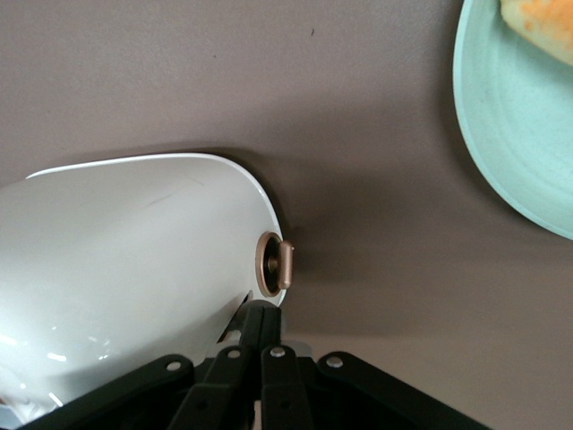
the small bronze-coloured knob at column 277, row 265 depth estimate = 21.1 centimeters
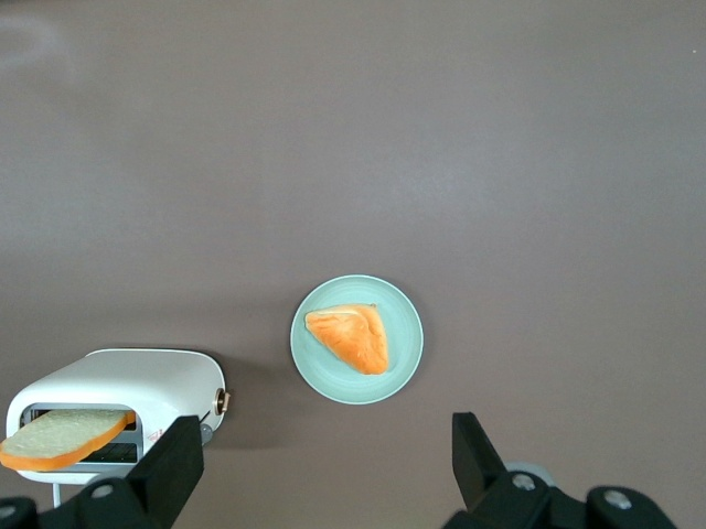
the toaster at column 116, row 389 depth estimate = 51.6 centimeters
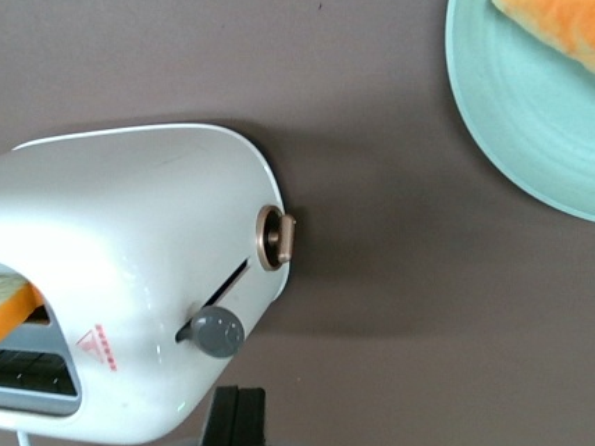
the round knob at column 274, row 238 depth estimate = 31.7 centimeters
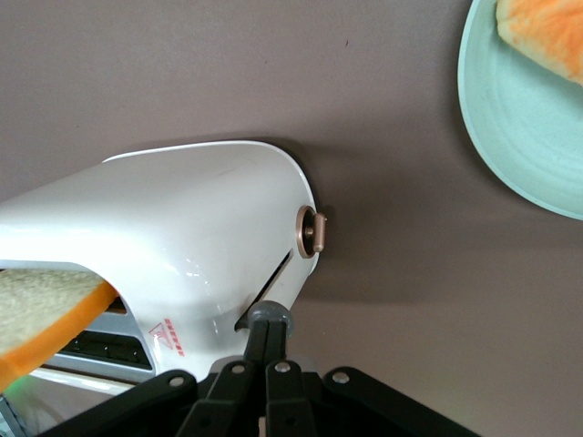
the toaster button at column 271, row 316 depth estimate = 15.9 centimeters
